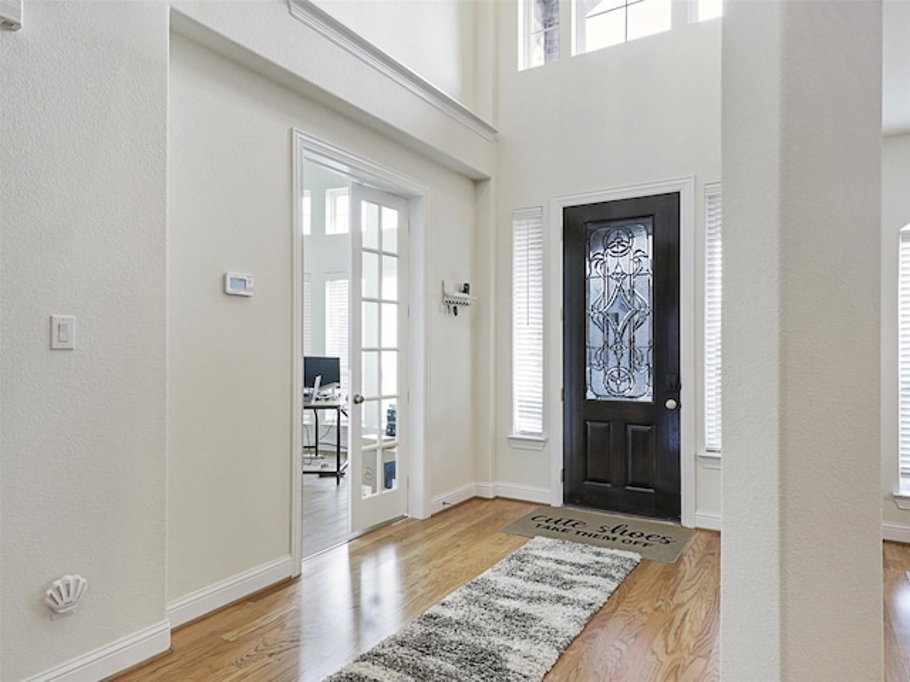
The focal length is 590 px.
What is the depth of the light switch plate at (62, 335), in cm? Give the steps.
Edges: (62, 315), (62, 350)
Physical span ~ 12.2 cm
Span in pixels = 350 - 315 = 35 px
Distance = focal length * physical span / span in pixels = 590 * 12.2 / 35 = 205.7 cm
